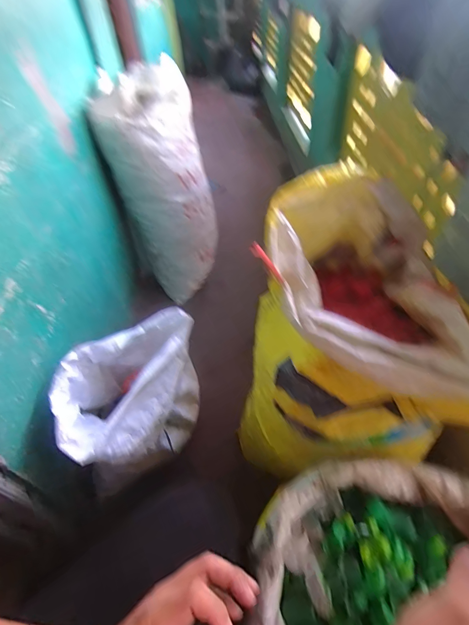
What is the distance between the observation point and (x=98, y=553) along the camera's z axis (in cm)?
91.2

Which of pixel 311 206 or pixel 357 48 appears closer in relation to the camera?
pixel 311 206

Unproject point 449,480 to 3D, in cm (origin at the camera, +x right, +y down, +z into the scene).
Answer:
(33.6, 26.3, 53.6)

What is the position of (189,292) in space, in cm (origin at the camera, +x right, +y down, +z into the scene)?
(-19.8, -9.1, 152.6)

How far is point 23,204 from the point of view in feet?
2.503

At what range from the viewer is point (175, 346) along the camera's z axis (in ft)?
2.687

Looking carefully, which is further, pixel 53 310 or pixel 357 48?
pixel 357 48

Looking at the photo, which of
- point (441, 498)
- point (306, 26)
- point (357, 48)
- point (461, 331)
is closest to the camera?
point (461, 331)

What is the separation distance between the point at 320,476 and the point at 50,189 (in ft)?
3.066

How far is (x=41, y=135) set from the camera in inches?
34.90

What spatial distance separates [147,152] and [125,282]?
0.501 meters

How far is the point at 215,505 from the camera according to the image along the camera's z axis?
999 mm

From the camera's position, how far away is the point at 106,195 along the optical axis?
1.308 meters

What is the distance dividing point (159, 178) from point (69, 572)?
1.229 metres

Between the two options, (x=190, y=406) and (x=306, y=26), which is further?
(x=306, y=26)

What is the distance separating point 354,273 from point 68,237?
0.768 meters

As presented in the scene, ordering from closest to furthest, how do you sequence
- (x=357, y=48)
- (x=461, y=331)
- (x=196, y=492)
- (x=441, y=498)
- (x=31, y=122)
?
(x=461, y=331)
(x=441, y=498)
(x=31, y=122)
(x=196, y=492)
(x=357, y=48)

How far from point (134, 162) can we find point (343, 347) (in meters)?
1.113

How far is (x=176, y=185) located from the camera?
4.187 feet

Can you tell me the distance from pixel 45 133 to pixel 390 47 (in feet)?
2.924

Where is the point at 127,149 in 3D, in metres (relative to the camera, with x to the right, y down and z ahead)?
(-0.373, -0.566, 1.191)

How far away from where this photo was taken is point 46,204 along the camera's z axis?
0.870 m

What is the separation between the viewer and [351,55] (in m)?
1.243
